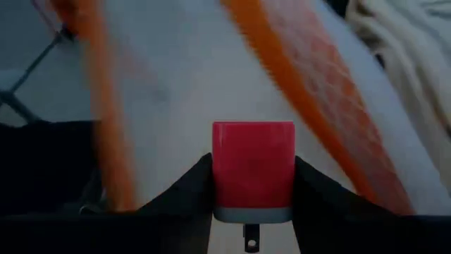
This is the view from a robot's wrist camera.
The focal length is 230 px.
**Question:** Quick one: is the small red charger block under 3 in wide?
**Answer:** Yes.

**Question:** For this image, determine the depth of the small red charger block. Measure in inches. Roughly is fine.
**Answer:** 3

